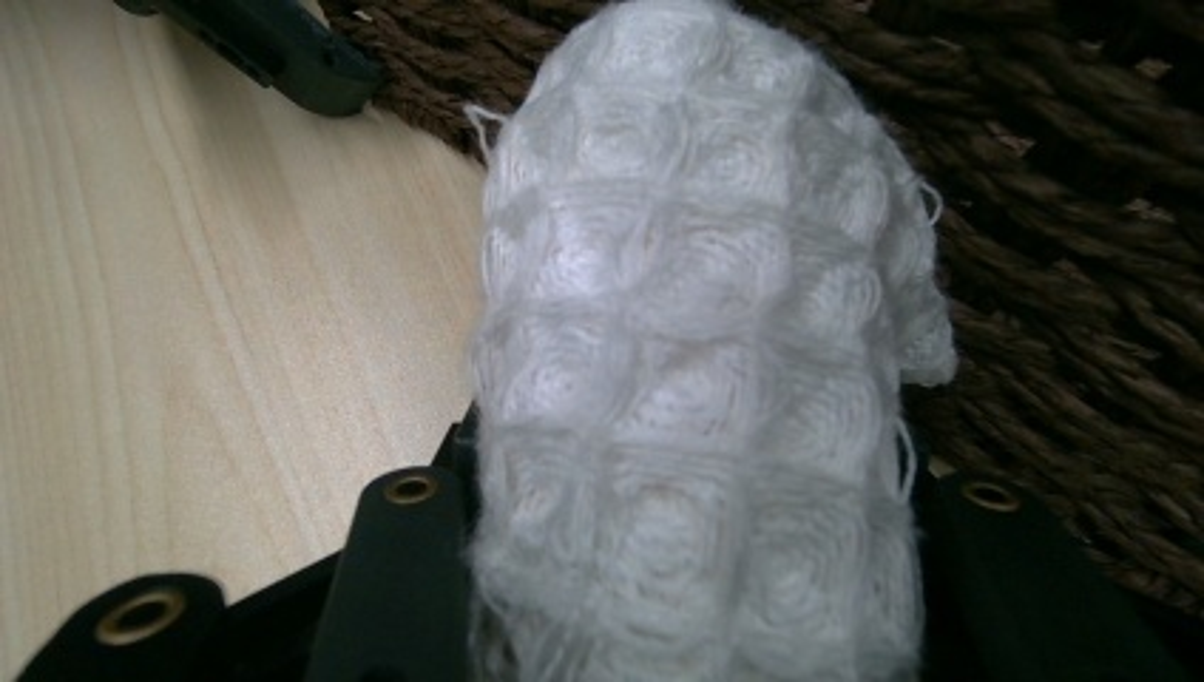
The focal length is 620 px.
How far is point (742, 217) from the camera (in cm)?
6.8
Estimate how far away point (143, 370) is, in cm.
13.3
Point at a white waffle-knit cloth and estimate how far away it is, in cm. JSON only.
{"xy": [694, 353], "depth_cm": 6.4}
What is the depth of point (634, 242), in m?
0.068
